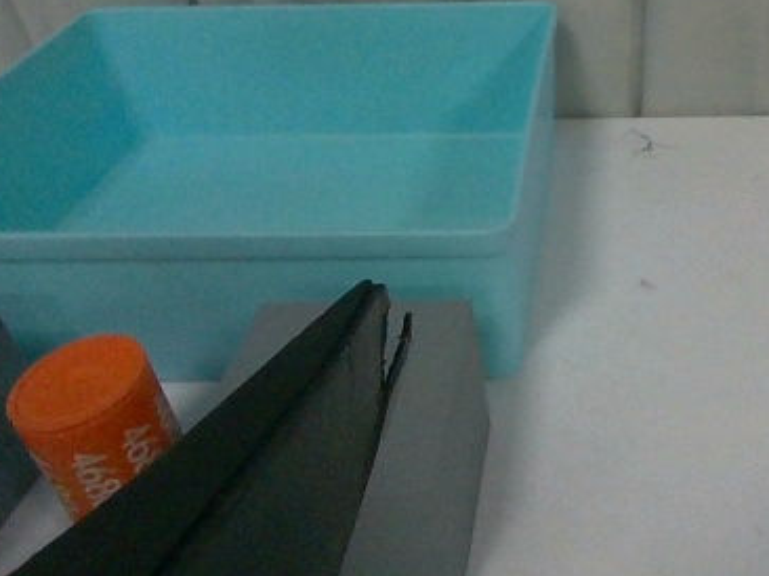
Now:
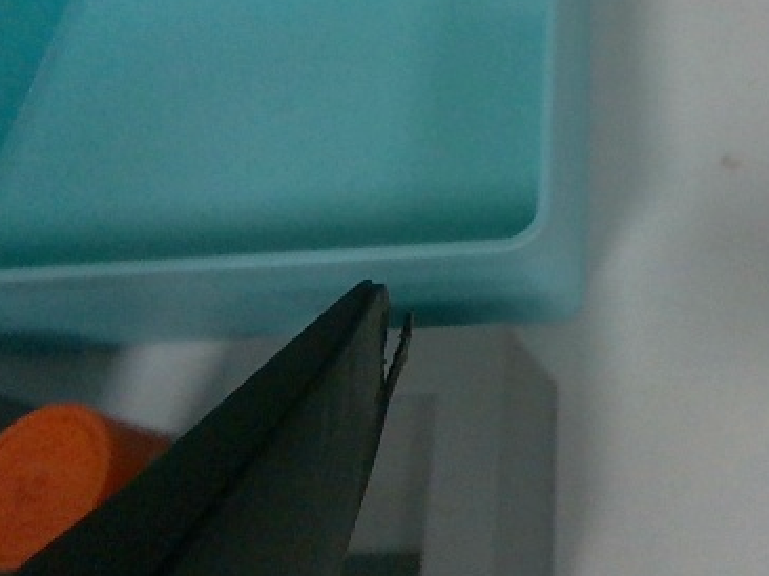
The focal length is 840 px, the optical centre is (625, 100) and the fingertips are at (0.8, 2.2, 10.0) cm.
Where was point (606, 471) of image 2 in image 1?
[523, 484]
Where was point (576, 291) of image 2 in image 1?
[517, 341]
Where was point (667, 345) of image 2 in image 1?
[584, 399]
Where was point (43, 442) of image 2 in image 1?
[93, 354]
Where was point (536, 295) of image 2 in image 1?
[490, 316]
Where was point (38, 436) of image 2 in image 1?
[90, 350]
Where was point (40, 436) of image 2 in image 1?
[92, 350]
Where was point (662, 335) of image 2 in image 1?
[581, 393]
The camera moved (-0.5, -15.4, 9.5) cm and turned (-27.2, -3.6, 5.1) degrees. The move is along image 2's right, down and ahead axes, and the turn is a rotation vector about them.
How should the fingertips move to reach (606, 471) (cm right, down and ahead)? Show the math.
In image 1: (523, 484)
Lens distortion: small
With the camera's turn undone = (523, 484) rotated by (27.2, 3.6, -5.1) degrees = (598, 65)
Parallax in y = 65 - 471 = -406 px
Pixels from centre = 65 - 100 = -35 px
Depth = (focal length * move down - pixels from centre * move ahead) / parallax = (840 * (-15.4) - (-35) * 9.5) / (-406) = (-12936 - (-332.5)) / (-406) = -12603.5 / (-406) = 31.0 cm
Right of the camera = (x - centre x) * depth / focal length = (606 - 625) * 31.0 / 840 = -0.7 cm
Down from the camera = (y - centre y) * depth / focal length = (471 - 100) * 31.0 / 840 = 13.7 cm
From the fingertips = (right, down, depth) - fingertips = (-0.7, 13.7, 31.0) - (0.8, 2.2, 10.0) = (-1.5, 11.5, 21.0) cm
Between the fingers? no
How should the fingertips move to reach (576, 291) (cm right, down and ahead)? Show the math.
In image 1: (517, 341)
Lens distortion: small
With the camera's turn undone = (517, 341) rotated by (27.2, 3.6, -5.1) degrees = (576, -60)
Parallax in y = -60 - 291 = -351 px
Pixels from centre = -60 - 100 = -160 px
Depth = (focal length * move down - pixels from centre * move ahead) / parallax = (840 * (-15.4) - (-160) * 9.5) / (-351) = (-12936 - (-1520)) / (-351) = -11416 / (-351) = 32.5 cm
Right of the camera = (x - centre x) * depth / focal length = (576 - 625) * 32.5 / 840 = -1.9 cm
Down from the camera = (y - centre y) * depth / focal length = (291 - 100) * 32.5 / 840 = 7.4 cm
From the fingertips = (right, down, depth) - fingertips = (-1.9, 7.4, 32.5) - (0.8, 2.2, 10.0) = (-2.7, 5.2, 22.5) cm
Between the fingers? no
